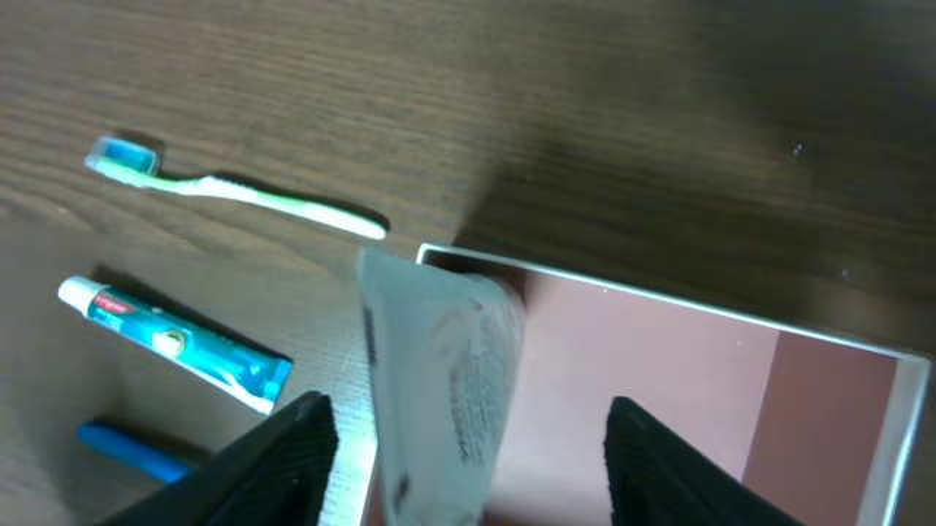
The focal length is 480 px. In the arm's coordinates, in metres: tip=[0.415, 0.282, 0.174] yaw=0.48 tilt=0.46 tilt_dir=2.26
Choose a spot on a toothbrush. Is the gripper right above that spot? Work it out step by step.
Toothbrush: pixel (125, 161)
Spot straight below the gripper: (497, 328)
Offset right in the picture ~ -0.227 m
Offset up in the picture ~ 0.099 m
Picture right, in the arm's axes = (cos(yaw), sin(yaw)) = (cos(0.48), sin(0.48)) = (0.887, 0.462)
Picture up, in the arm's axes = (-sin(yaw), cos(yaw)) = (-0.462, 0.887)
Move = offset right * picture right + offset up * picture up = -0.227 * (0.887, 0.462) + 0.099 * (-0.462, 0.887) = (-0.247, -0.017) m
New position = tip + move = (0.415, 0.282) + (-0.247, -0.017) = (0.168, 0.265) m
Distance to move = sqrt((-0.247)**2 + (-0.017)**2) = 0.248 m
Lined up (within 0.02 m)? 0.248 >= 0.02, so no
